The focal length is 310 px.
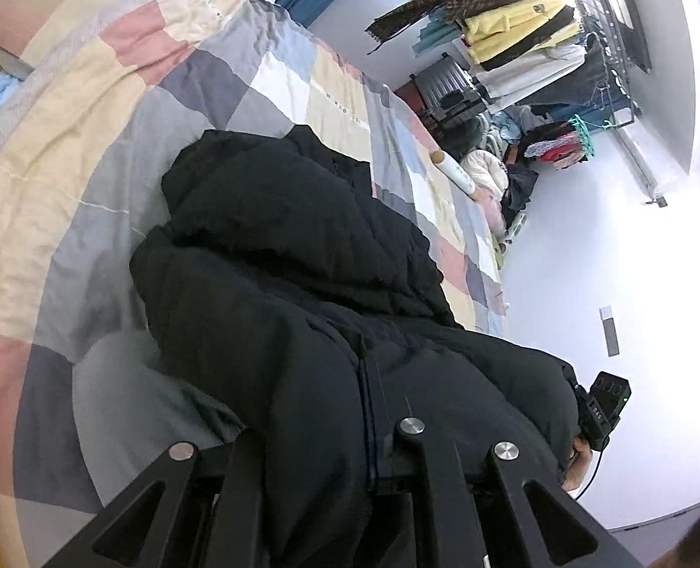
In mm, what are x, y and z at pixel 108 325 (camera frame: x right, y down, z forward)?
(-238, 40, 232)

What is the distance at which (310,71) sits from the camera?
2.270 ft

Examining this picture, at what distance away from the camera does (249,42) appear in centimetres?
53.6

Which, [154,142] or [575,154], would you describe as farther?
[575,154]

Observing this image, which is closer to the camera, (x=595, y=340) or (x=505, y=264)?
(x=595, y=340)

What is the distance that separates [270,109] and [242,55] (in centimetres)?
17.0

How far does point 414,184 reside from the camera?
893 mm

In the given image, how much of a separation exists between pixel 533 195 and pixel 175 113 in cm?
247.3

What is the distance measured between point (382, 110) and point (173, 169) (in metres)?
0.807

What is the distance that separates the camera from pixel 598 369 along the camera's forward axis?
138.4 cm

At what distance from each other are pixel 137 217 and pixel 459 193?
1233 mm

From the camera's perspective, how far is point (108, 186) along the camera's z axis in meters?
0.264

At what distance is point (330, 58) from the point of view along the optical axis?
78.9cm

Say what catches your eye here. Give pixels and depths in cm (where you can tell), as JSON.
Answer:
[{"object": "large black puffer jacket", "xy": [294, 277]}, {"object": "patchwork quilt", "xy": [110, 122], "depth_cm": 27.4}, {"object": "suitcase", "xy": [451, 91], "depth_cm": 176.2}]

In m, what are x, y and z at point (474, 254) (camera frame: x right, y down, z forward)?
(0.481, -0.114, 1.114)

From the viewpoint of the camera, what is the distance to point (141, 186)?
11.68 inches

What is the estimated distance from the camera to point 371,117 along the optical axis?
2.772 feet

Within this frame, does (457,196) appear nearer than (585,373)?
Yes
